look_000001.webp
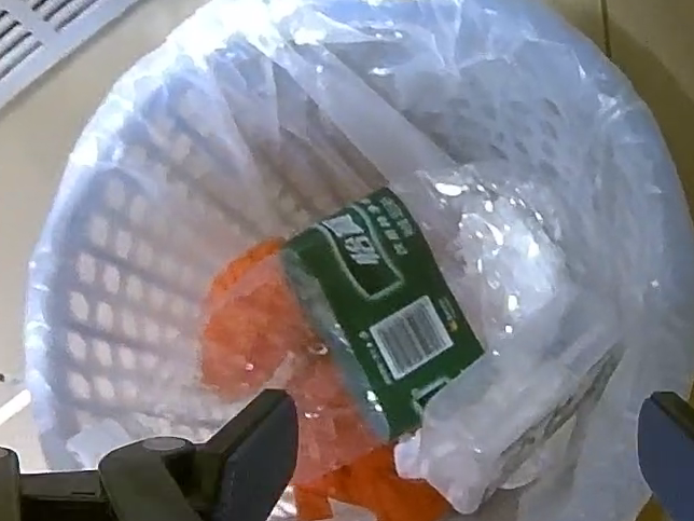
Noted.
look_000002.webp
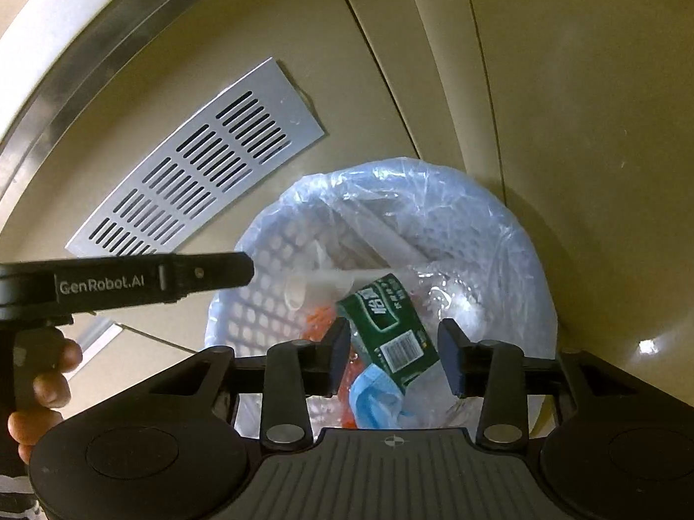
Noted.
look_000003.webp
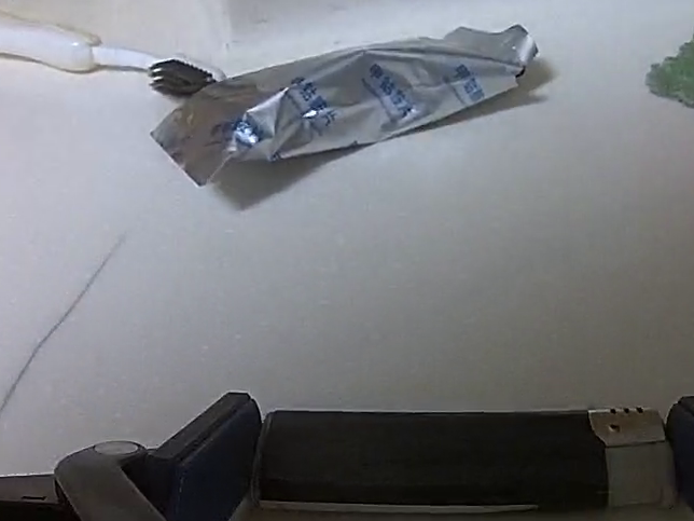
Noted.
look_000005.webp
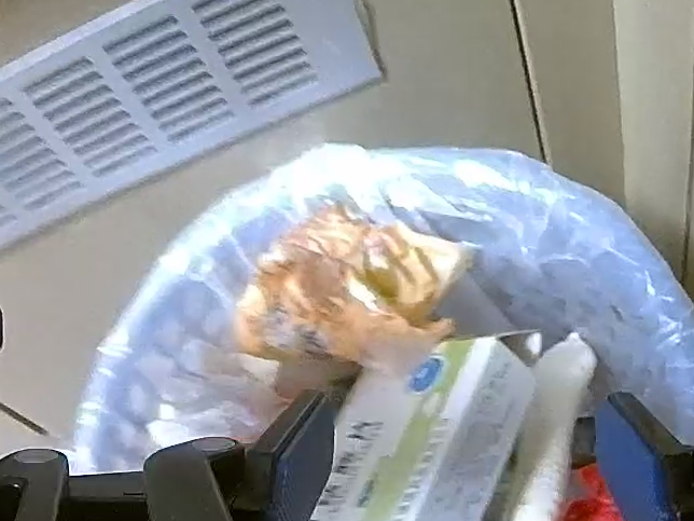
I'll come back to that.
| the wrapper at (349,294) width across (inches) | 2.9 |
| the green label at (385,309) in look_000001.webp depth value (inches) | 12.3 |
